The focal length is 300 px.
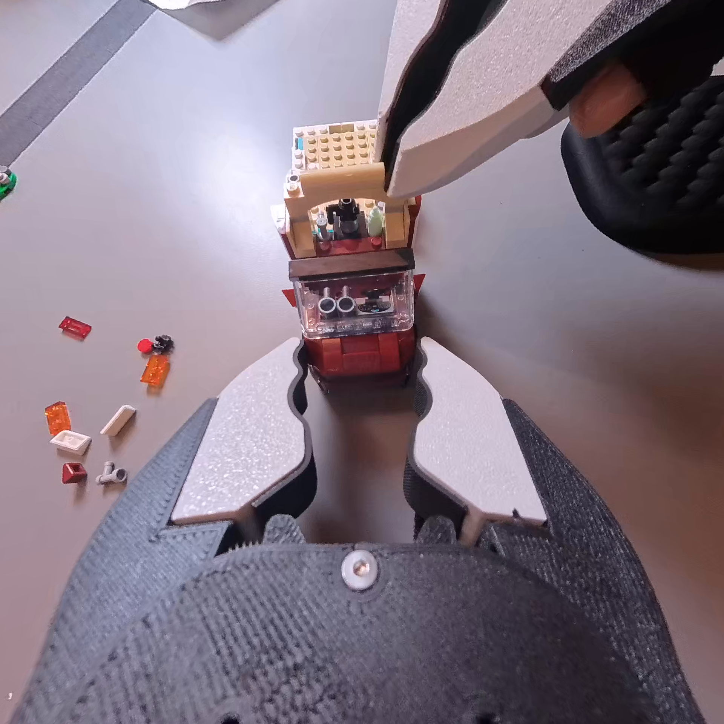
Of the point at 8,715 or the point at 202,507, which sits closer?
the point at 202,507

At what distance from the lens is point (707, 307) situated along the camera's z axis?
0.550ft

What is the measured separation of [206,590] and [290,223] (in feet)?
0.41

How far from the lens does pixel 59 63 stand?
270 millimetres

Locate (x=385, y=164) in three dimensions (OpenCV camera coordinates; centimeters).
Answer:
(0.9, -7.6, 11.7)

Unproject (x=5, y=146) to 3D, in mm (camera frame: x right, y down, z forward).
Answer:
(-278, -168, 237)

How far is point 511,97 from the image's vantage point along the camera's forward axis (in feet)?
0.26

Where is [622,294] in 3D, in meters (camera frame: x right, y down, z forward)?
(0.148, -0.039, 0.173)

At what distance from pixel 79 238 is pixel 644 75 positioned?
0.29 meters

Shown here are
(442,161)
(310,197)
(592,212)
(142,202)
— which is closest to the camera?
(442,161)

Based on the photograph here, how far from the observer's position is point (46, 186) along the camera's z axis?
22.1 centimetres

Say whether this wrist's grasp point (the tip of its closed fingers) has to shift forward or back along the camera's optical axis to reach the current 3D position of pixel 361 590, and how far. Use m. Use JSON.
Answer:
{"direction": "back", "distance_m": 0.094}

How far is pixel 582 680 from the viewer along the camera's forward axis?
39 millimetres

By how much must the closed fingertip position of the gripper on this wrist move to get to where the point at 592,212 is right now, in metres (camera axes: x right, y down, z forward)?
(0.142, -0.083, 0.043)

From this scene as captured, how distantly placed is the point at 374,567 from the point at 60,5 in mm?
552

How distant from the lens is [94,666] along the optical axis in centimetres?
4.0

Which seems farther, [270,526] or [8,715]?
[8,715]

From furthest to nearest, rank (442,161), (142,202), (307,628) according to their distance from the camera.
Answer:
(142,202), (442,161), (307,628)

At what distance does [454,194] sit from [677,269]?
0.14 m

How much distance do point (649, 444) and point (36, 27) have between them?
1.947 ft

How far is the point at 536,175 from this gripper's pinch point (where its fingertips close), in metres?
0.18

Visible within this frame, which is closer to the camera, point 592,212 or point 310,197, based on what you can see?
point 310,197

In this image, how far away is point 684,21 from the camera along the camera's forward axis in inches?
2.49

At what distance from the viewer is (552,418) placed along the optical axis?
0.15 m

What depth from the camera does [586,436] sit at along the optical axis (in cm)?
14.9

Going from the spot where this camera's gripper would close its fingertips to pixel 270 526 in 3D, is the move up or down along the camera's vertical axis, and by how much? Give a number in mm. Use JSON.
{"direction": "down", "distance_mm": 41}

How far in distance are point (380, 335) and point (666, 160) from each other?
0.21m
